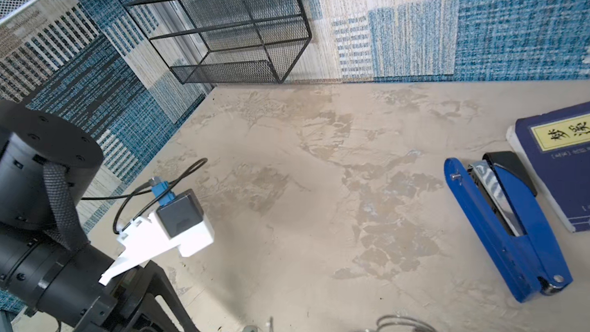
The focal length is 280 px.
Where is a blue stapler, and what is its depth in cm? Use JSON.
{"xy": [492, 188], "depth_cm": 28.7}
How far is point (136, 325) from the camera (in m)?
0.220
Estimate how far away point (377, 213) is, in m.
0.355
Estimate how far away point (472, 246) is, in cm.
28.8
